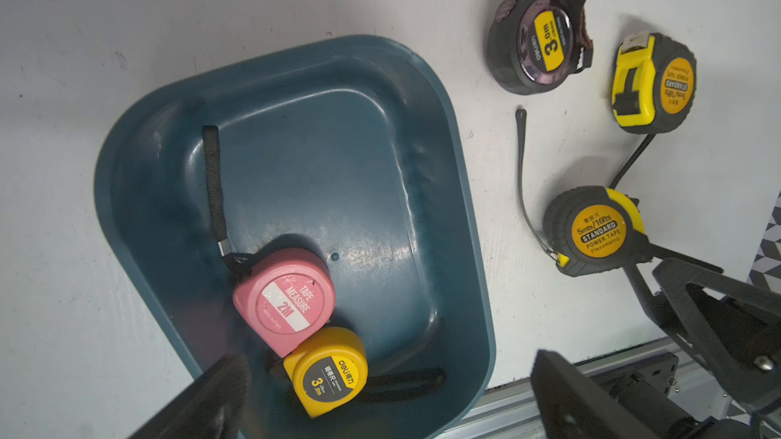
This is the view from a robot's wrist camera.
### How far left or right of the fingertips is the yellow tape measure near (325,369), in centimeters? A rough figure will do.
3 centimeters to the left.

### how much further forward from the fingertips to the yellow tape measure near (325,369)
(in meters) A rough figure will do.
Around 0.08 meters.

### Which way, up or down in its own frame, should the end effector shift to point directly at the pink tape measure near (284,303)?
Down.

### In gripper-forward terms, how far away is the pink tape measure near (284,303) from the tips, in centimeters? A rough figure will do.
Around 9 centimeters.

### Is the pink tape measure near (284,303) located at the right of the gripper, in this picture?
No.

